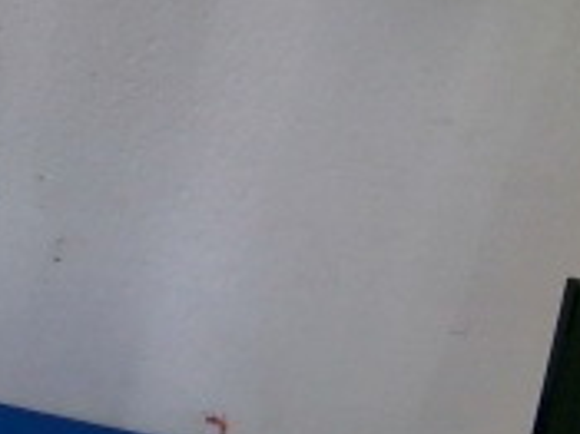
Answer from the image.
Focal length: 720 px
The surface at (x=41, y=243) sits 10.4 inches from the camera.
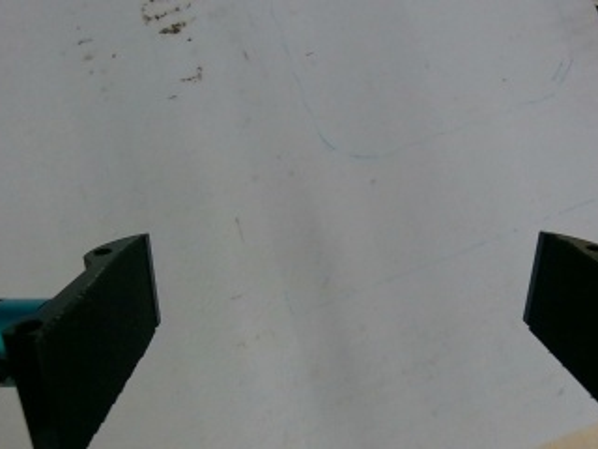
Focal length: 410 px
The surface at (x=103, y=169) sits 9.5 inches from the camera.
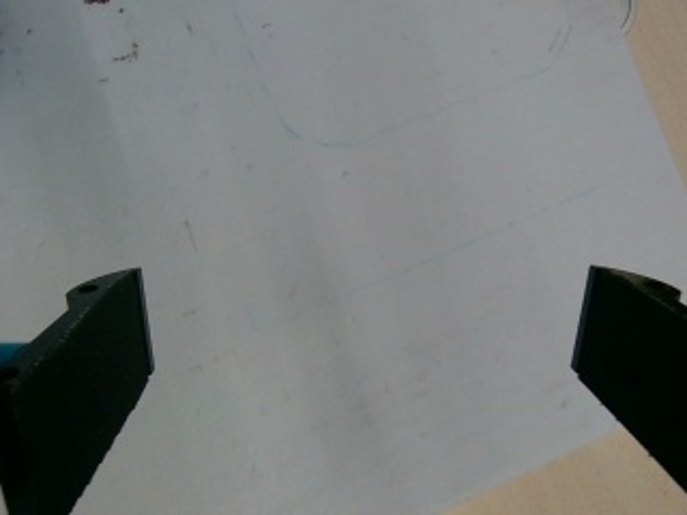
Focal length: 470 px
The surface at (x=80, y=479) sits 2.7 inches from the camera.
